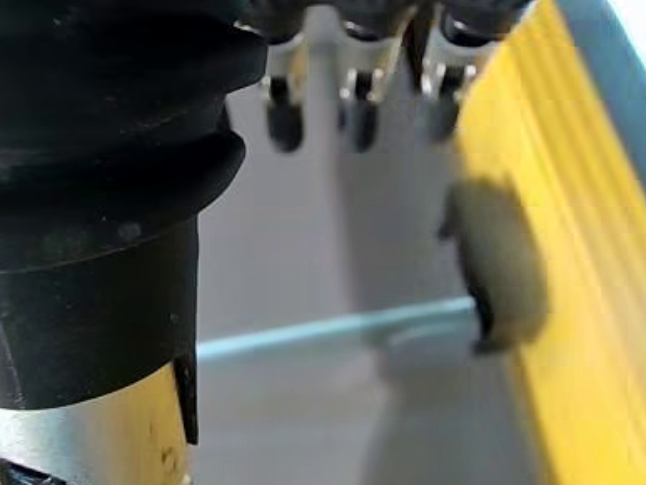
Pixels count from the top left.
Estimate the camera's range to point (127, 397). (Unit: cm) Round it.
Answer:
8cm
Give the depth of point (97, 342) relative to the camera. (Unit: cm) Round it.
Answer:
8cm
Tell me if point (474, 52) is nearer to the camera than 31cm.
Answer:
yes
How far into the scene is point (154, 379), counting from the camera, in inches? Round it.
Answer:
3in
